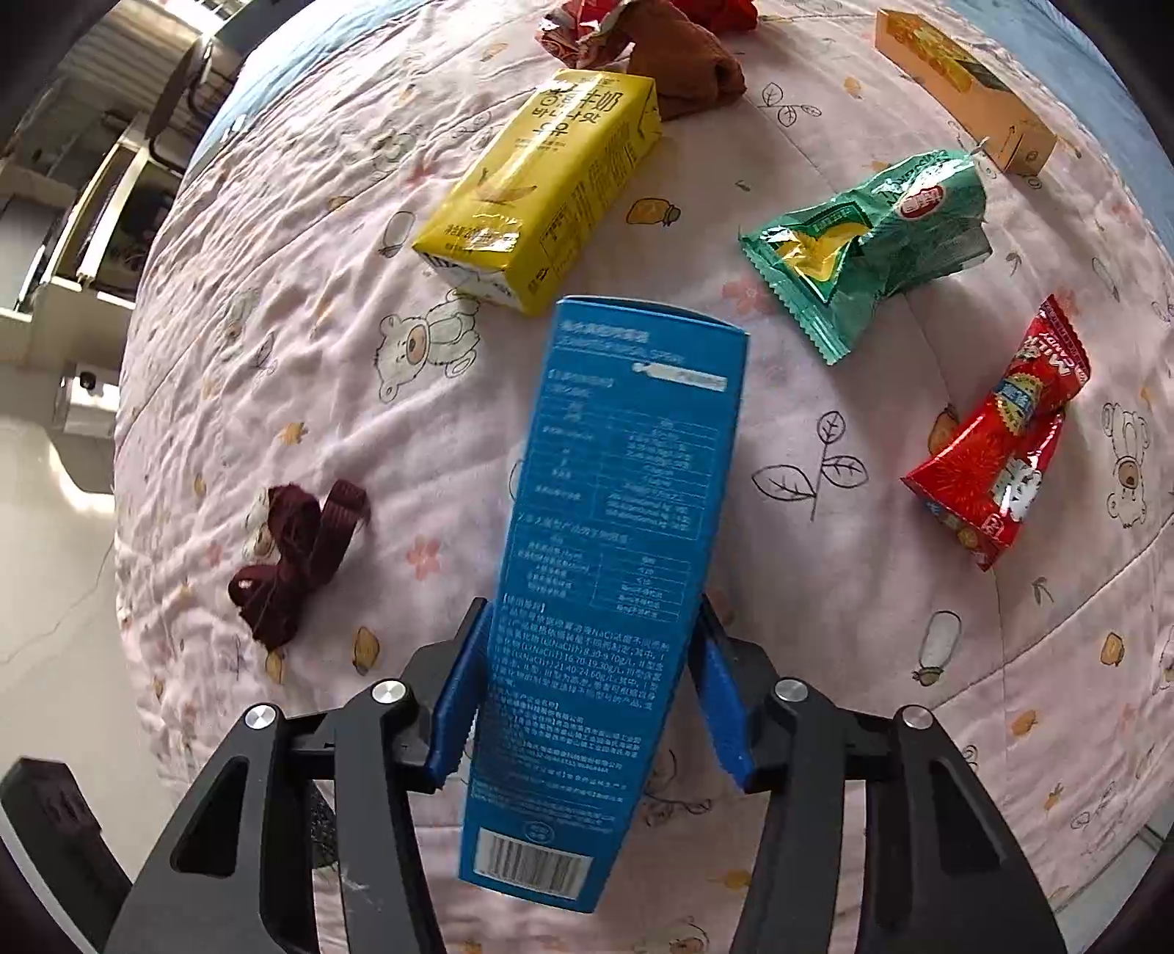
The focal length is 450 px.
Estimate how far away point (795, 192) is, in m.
0.14
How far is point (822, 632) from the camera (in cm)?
12.9
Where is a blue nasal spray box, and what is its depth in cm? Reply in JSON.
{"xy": [621, 485], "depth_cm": 9.7}
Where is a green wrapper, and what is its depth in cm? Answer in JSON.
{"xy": [907, 227], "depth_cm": 9.5}
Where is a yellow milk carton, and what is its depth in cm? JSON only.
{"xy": [511, 227], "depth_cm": 13.2}
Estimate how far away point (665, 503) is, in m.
0.10
